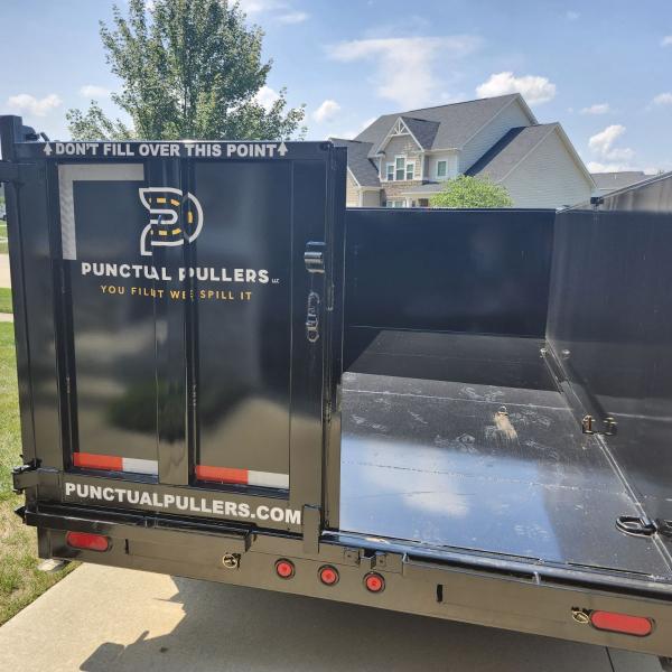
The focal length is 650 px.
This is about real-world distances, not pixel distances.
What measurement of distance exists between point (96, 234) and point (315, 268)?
2.99ft

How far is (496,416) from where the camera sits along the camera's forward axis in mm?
4312

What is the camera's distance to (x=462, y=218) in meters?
7.45

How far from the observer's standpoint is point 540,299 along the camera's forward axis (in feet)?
24.3

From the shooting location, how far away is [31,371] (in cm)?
270

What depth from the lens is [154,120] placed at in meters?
16.4

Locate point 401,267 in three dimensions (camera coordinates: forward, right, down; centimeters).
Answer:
(767, 77, -81)

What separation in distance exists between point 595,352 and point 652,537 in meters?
1.88

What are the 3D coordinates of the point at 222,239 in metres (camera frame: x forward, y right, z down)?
(2.46, -0.43, -0.37)

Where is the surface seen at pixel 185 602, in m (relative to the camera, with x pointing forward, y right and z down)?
(3.73, -0.87, 1.53)

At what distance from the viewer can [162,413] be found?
2.61 m

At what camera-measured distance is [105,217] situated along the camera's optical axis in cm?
254

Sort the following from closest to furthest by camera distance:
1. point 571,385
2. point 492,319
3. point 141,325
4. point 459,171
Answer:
point 141,325, point 571,385, point 492,319, point 459,171

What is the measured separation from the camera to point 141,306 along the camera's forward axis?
258 centimetres

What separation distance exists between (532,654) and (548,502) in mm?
894

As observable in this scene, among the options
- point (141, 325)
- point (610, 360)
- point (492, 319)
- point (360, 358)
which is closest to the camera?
point (141, 325)

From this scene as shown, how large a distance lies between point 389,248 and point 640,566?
573 centimetres

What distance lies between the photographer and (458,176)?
30.9 m

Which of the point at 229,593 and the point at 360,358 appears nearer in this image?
the point at 229,593

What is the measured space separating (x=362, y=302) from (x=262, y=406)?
18.1ft

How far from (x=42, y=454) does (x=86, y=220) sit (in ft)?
3.34
